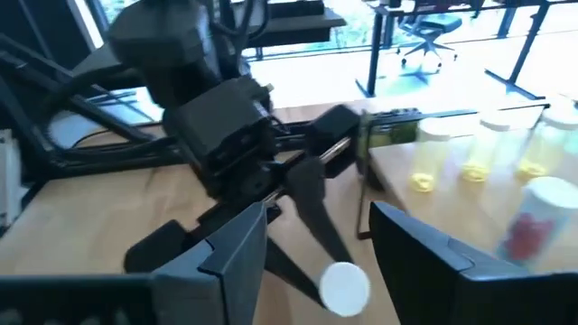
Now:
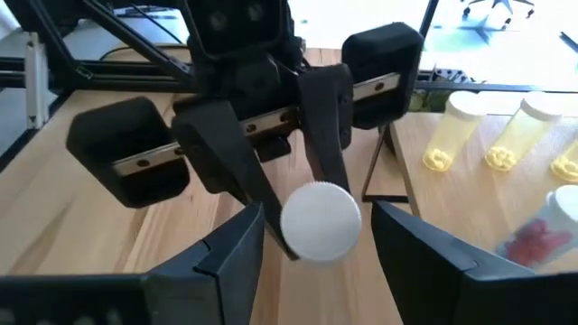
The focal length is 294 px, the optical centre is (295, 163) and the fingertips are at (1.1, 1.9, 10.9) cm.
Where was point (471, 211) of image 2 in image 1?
[464, 221]
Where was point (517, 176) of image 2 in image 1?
[491, 183]
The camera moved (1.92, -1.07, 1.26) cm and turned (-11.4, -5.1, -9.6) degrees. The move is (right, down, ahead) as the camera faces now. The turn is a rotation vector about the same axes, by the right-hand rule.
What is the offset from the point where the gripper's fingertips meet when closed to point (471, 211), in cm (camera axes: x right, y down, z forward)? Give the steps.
Match in image 1: (464, 221)
Lens distortion: small
Corrected for the turn = (464, 221) rotated by (11.4, 5.1, 9.6) degrees = (487, 194)
Parallax in y = 194 - 211 = -17 px
Pixels from centre = 194 - 163 = 31 px
Depth = (focal length * move down - pixels from centre * move ahead) / parallax = (294 * (-1.07) - 31 * 1.26) / (-17) = (-314.58 - 39.06) / (-17) = -353.64 / (-17) = 20.8 cm
Right of the camera ~ 12.6 cm
Down from the camera ~ 3.5 cm
Offset = (right, down, depth) - fingertips = (12.6, 3.5, 20.8) - (1.1, 1.9, 10.9) = (11.5, 1.6, 9.9) cm
Would closing now pinch that exact spot? no
